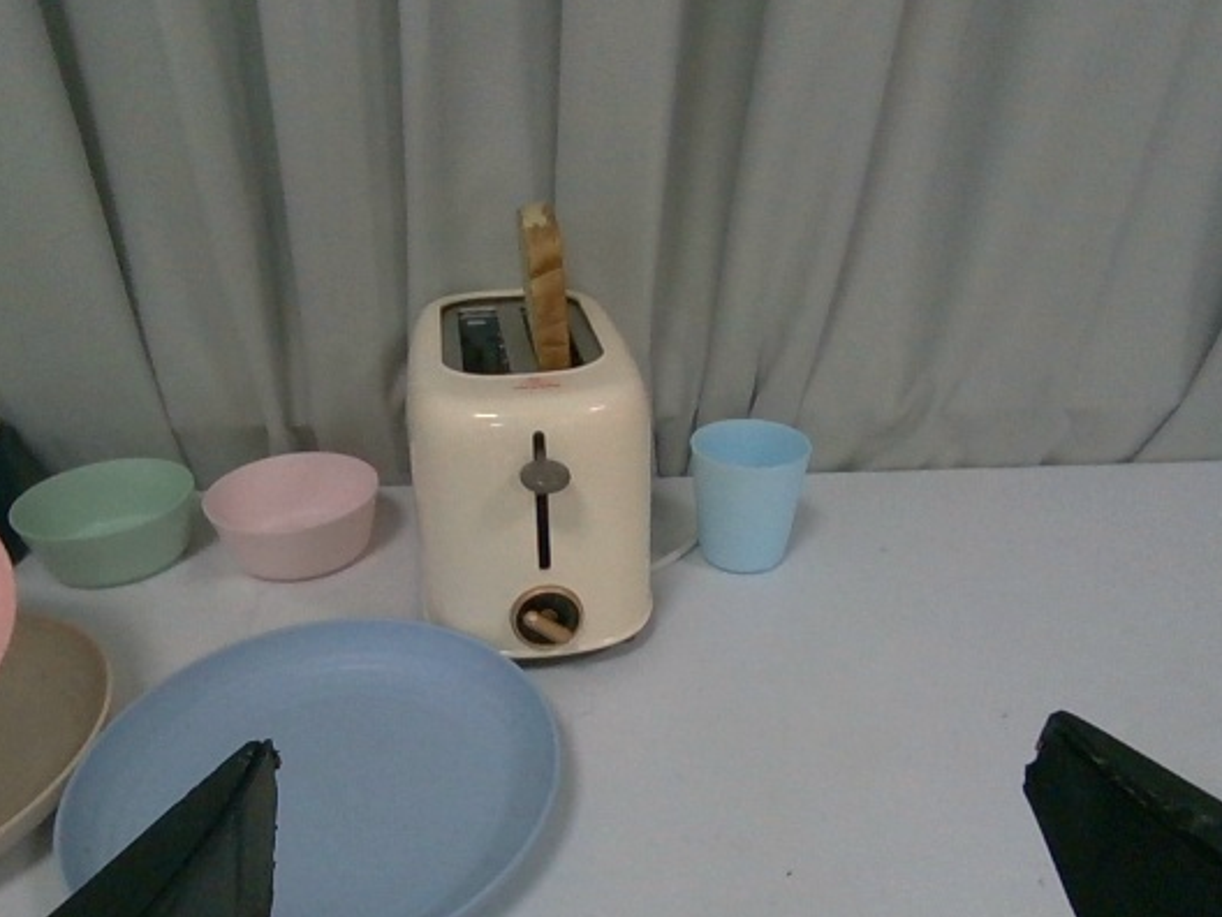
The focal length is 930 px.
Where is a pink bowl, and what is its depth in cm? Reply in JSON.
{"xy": [276, 540], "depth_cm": 59.4}
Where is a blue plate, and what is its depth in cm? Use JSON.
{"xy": [415, 737], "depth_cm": 48.1}
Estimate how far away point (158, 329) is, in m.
0.647
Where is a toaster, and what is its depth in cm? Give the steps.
Position in the image: (533, 457)
Endpoints: (413, 480), (651, 466)
Span in the image = √((651 - 413)² + (480 - 466)²) = 238 px
Physical span ≈ 12.7 cm
Depth = focal length × physical span / span in the image = 930 × 12.7 / 238 = 49.6 cm
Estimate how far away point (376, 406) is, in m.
0.677
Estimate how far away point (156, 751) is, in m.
0.461
